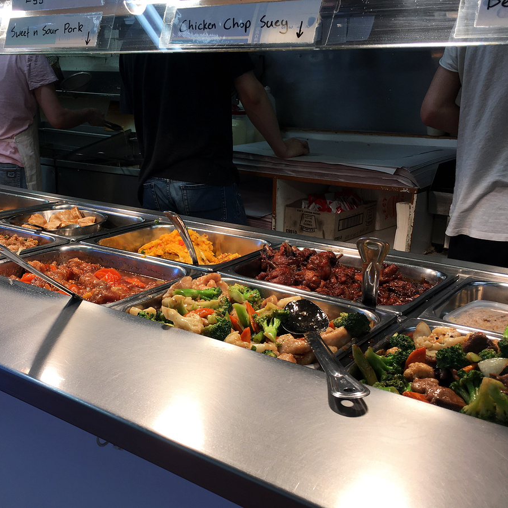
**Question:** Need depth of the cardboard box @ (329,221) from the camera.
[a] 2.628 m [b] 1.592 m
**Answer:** a

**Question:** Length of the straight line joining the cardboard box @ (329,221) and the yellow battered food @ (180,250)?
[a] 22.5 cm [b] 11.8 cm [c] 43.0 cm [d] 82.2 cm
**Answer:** d

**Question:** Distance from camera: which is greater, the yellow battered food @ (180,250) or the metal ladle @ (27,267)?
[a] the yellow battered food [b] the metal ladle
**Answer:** a

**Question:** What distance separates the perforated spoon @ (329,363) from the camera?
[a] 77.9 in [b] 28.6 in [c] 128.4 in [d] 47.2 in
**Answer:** d

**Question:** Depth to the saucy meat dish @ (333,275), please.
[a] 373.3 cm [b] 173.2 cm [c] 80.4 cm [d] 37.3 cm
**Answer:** b

